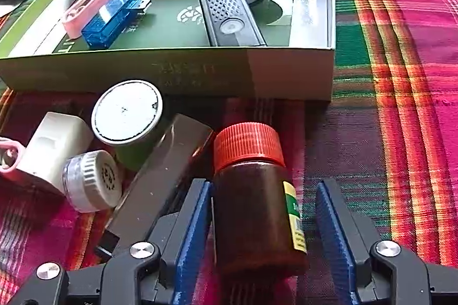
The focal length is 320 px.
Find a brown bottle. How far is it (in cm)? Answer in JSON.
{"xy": [257, 217], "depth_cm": 9.9}
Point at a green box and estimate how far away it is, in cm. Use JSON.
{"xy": [289, 75], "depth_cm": 14.6}
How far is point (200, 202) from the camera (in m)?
0.10
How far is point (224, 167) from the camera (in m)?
0.11
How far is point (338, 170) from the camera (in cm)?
13.6
